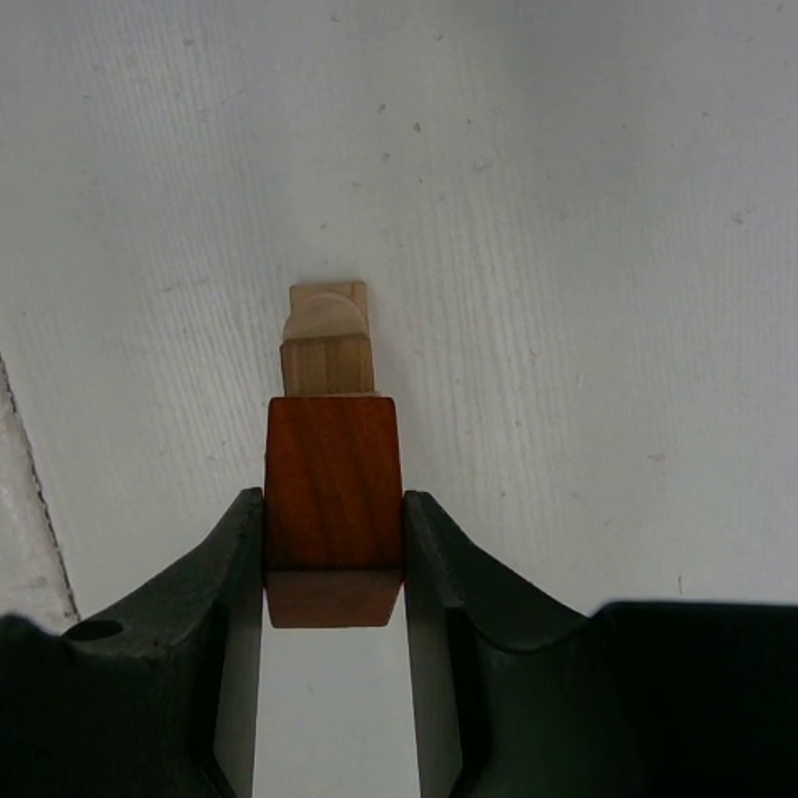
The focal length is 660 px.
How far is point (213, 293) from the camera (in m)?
0.26
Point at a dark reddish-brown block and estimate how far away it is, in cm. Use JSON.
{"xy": [331, 482], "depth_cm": 13.5}
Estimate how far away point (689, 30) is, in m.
0.24
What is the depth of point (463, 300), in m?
0.26
